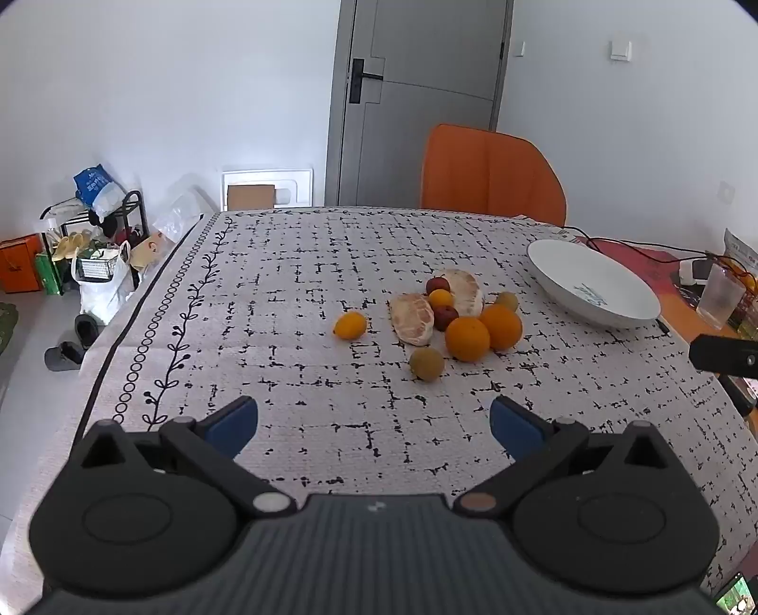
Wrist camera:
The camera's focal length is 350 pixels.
How wide does the small orange fruit seen at (467, 338) measure? No need to be exact. Approx. 0.04 m.
Quick check: width of the brown round fruit seen at (427, 364)? No need to be exact. Approx. 0.03 m.
From the camera, how far is the white bowl? No need to be exact. Approx. 0.45 m.
The brownish fruit seen at (446, 314) or the brown round fruit seen at (427, 364): which one is farther away from the camera? The brownish fruit.
how far is the small orange fruit seen at (467, 338) from the brown round fruit seen at (427, 364) in real life
No need to be exact. Approx. 0.04 m.
